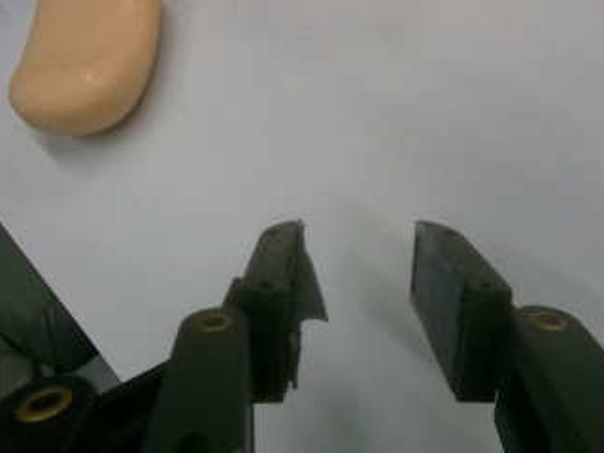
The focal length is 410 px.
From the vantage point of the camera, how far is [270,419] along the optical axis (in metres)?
0.137

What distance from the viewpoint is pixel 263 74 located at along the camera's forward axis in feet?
0.581

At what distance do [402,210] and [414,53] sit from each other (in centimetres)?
6.8

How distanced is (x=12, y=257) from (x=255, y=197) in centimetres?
19.3

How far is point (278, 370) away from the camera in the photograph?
0.074 metres

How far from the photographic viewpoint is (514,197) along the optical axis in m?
0.142

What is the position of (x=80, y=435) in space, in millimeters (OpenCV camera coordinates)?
(-28, 27, 53)

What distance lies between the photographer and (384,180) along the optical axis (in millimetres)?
153

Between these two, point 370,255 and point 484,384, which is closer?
point 484,384

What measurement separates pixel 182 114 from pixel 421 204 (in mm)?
108

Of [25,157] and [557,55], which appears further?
[25,157]

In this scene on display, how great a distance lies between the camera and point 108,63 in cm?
16.1

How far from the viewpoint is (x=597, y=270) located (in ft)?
0.425

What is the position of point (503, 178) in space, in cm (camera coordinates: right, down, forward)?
(7.3, -1.7, 14.5)

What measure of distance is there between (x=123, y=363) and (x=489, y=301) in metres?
0.132

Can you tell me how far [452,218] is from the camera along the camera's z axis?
144 mm

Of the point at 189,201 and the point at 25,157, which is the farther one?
the point at 25,157

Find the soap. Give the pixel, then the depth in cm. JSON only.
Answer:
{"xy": [85, 63], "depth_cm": 16.1}
